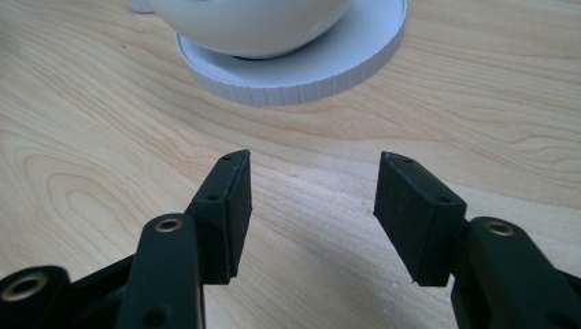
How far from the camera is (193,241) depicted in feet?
0.205

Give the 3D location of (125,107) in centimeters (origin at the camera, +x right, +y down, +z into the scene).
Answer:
(-11.4, -3.9, 20.5)

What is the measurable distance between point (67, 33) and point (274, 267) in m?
0.289

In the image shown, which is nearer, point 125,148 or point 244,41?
point 244,41

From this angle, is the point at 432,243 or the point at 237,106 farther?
the point at 237,106

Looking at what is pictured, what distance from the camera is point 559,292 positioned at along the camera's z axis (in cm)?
5.1

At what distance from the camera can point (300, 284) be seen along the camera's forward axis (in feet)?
0.425

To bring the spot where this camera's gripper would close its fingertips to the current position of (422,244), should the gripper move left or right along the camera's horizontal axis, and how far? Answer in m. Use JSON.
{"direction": "right", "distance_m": 0.025}

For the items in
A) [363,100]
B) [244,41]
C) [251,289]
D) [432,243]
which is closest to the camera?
[432,243]

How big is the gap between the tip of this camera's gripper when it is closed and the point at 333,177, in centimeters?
4.5

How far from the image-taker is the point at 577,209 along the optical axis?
0.428 feet

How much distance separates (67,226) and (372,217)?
0.161 metres

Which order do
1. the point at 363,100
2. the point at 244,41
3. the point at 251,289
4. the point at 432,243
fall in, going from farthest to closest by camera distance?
the point at 363,100 → the point at 244,41 → the point at 251,289 → the point at 432,243

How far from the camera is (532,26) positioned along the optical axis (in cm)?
19.3

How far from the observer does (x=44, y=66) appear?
24.6cm

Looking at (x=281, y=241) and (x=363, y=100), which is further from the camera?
(x=363, y=100)

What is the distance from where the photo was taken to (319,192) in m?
0.151

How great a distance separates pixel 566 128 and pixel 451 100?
0.181 ft

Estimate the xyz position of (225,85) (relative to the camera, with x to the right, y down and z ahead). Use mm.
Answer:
(-40, -49, 184)

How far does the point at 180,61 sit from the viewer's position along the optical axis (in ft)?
0.734

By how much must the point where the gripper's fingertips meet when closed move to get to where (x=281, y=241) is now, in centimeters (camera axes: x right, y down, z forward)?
(-1.3, 3.0, 2.8)

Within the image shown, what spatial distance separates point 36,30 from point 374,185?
0.338m

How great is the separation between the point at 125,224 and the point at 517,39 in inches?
10.24

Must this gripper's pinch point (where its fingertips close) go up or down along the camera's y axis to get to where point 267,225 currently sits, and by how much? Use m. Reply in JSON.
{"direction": "down", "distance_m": 0.023}

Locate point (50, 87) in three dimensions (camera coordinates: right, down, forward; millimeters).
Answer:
(-186, -60, 230)

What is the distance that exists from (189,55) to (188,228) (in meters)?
0.170

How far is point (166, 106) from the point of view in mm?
200
